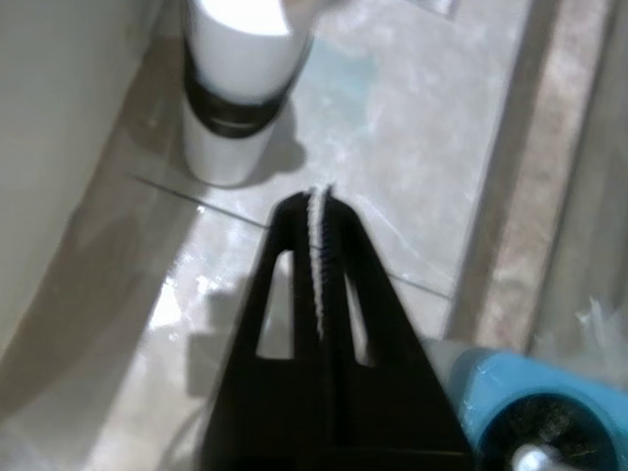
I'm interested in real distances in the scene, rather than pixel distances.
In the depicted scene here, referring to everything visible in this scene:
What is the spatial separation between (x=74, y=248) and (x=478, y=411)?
307 millimetres

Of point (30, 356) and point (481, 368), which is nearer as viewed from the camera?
point (481, 368)

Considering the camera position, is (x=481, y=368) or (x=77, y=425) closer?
(x=481, y=368)

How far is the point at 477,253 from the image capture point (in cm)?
44.8

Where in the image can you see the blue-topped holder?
(550, 414)

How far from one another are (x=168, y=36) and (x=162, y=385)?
0.291m

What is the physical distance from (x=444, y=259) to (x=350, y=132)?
0.139 metres

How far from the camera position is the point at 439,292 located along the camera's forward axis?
0.452 meters

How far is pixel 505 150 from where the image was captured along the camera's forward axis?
46.7cm

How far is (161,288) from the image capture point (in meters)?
0.394

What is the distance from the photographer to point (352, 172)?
0.448 metres

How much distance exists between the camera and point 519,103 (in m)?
0.471

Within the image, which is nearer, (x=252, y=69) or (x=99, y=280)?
(x=252, y=69)

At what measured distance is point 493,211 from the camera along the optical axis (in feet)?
1.483

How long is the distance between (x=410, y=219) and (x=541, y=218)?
4.10 inches

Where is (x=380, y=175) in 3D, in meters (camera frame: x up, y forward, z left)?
(0.053, 0.454, -0.057)

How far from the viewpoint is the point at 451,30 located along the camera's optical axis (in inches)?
19.26

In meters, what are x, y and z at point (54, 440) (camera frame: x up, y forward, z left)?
(-0.154, 0.361, 0.194)

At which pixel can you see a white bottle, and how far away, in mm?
[237, 70], 212 mm
